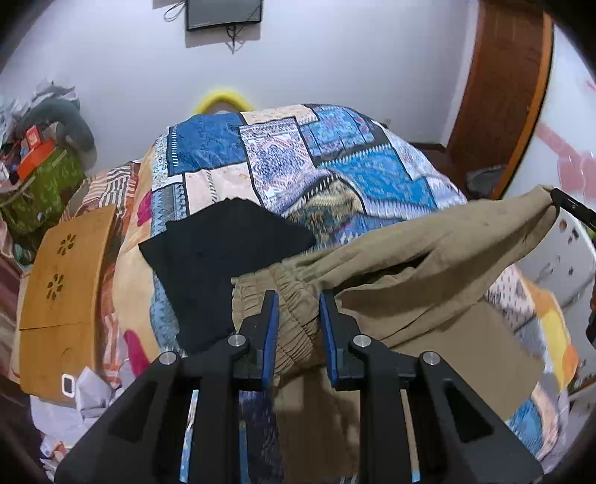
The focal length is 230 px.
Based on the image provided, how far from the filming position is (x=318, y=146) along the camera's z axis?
59.1 centimetres

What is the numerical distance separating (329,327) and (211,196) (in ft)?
1.546

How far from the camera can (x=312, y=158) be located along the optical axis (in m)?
0.588

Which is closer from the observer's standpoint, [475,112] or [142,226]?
[142,226]

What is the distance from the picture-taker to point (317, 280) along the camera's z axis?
0.113 m

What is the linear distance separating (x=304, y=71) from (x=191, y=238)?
4.266 feet

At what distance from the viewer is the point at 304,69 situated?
1.129 meters

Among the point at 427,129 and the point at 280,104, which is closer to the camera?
the point at 280,104

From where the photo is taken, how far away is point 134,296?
0.294m

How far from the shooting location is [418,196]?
0.447m

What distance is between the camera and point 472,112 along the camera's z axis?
1.438 metres

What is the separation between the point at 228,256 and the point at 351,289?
30.4 centimetres

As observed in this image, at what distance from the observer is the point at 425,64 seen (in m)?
1.242

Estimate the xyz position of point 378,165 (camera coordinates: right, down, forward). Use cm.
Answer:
(20.7, -19.8, 55.2)

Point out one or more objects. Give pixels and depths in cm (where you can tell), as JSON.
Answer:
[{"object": "gathered elastic waistband", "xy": [294, 320], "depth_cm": 10.7}, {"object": "wooden board", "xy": [63, 283]}, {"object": "green bag", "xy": [41, 186]}, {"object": "folded black garment", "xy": [220, 246], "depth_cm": 39.0}, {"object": "blue patchwork quilt", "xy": [335, 160], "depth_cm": 58.1}]

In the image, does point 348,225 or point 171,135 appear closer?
point 348,225

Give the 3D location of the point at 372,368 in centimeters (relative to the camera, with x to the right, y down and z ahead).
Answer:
(2.4, 4.1, 6.3)

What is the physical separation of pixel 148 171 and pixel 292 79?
43.50 inches
